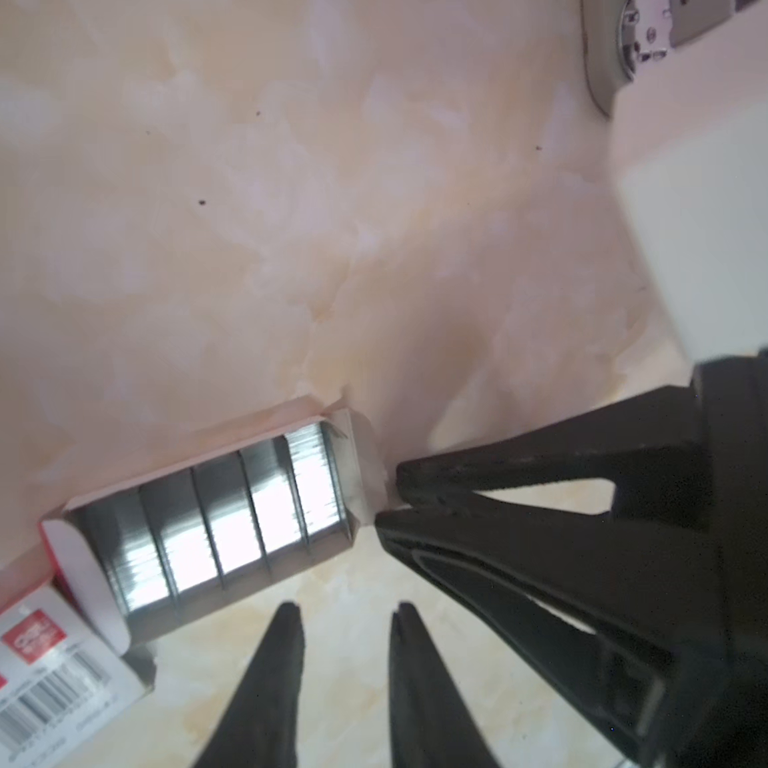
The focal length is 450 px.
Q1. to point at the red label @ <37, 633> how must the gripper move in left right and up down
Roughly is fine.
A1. 71 millimetres to the left; 11 millimetres down.

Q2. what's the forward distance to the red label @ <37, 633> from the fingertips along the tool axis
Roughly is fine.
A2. Approximately 8 millimetres.

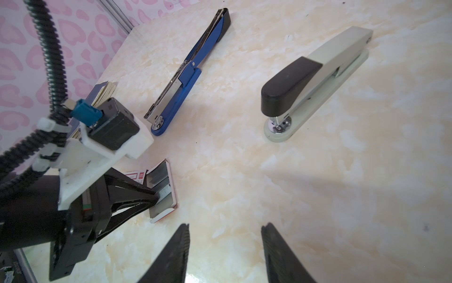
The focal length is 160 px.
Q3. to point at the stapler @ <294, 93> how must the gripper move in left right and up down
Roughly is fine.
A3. 68 millimetres to the right; 58 millimetres up.

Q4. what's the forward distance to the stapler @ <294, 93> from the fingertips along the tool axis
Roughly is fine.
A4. Approximately 91 millimetres.

